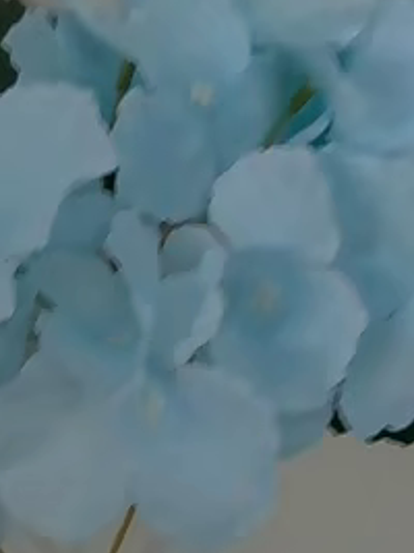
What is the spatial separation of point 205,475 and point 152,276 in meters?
0.041

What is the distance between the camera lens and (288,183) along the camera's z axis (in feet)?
0.516

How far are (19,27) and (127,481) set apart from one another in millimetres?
98

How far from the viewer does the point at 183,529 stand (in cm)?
13.8

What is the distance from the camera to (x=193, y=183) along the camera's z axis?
17.2 centimetres

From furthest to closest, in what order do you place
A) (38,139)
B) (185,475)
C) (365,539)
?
(365,539), (38,139), (185,475)

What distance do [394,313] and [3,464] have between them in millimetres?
80

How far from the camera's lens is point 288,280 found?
15.8 centimetres

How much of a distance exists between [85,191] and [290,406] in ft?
0.184

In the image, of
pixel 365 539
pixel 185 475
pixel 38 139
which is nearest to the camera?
pixel 185 475

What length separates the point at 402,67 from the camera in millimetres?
192

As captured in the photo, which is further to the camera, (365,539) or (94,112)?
(365,539)

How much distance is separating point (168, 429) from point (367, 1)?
102 mm

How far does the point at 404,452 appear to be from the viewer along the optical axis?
27.3 centimetres

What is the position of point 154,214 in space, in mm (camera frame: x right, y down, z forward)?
(-11, -13, 167)

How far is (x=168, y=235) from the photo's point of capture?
17.2 cm

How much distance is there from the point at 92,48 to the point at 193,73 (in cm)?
3.0

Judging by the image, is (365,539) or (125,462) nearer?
(125,462)

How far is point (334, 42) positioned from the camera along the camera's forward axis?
18.1 centimetres

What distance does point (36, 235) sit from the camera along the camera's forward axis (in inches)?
6.01

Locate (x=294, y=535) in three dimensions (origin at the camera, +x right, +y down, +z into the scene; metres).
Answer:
(0.032, 0.095, 0.299)

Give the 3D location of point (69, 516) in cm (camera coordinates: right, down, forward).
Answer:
(-2.6, 4.5, 15.2)

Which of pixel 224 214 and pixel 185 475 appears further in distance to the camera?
pixel 224 214
